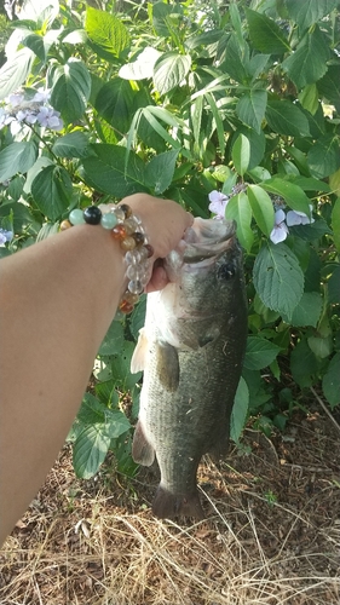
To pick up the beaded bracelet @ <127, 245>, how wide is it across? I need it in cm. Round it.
7 cm

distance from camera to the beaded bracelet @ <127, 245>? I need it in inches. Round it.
24 in

